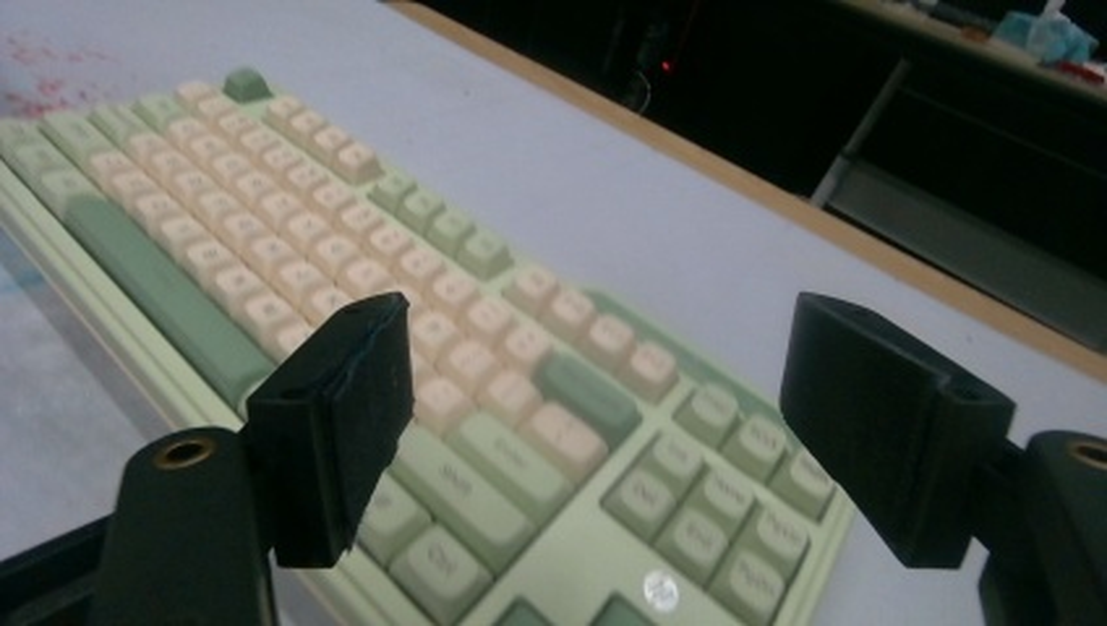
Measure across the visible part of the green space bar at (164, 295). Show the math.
True size ≈ 1.8 cm
Edge pixels: (146, 313), (185, 275)
Apparent size = √((185 − 146)² + (313 − 275)²) = 54 px
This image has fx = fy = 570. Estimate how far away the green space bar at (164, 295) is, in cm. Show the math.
Distance = focal length × true size ÷ apparent size = 570 × 1.8 ÷ 54 = 19.0 cm
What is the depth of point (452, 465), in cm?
16.8
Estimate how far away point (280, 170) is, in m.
0.255
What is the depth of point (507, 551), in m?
0.155
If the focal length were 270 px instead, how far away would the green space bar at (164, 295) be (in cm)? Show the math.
Distance = focal length × true size ÷ apparent size = 270 × 1.8 ÷ 54 = 9.0 cm
